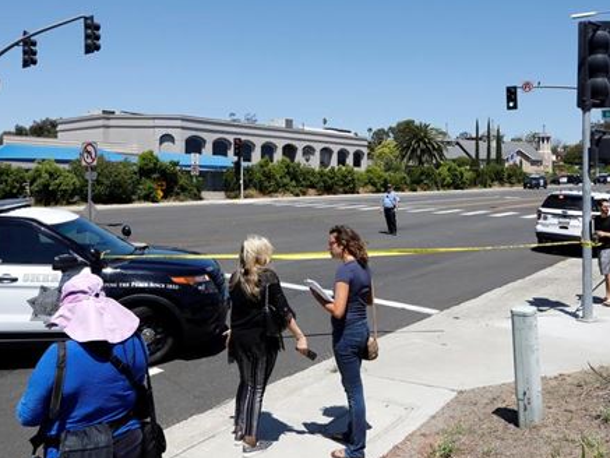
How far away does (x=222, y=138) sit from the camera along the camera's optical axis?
77.2 metres

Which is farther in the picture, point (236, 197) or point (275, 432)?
point (236, 197)

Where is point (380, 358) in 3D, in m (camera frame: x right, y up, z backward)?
(0.85, -1.45, -7.98)

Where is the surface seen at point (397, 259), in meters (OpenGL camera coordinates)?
(2.22, -0.72, -17.05)

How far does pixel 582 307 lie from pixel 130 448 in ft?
25.3

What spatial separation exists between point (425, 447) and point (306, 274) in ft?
30.2

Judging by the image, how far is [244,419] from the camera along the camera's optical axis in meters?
5.36

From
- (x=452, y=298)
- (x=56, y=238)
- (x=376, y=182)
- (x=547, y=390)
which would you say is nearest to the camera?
(x=547, y=390)

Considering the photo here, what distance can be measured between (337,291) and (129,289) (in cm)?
304

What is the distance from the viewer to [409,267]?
1559 cm

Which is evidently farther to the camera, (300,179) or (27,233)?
(300,179)

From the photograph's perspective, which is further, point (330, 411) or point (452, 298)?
point (452, 298)

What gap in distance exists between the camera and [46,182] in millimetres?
38437

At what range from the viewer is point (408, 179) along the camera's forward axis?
70.1 meters

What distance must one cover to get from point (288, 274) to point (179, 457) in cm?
914

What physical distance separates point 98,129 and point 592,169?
69.7 m

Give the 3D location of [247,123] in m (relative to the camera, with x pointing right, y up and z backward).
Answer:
(-6.27, 11.65, -79.44)

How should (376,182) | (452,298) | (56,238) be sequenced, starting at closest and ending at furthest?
1. (56,238)
2. (452,298)
3. (376,182)

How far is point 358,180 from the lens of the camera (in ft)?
206

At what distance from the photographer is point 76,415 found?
321 centimetres

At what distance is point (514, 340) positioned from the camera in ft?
17.8

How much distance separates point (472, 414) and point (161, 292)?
3.41 metres

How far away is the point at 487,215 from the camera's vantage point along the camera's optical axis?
111 feet
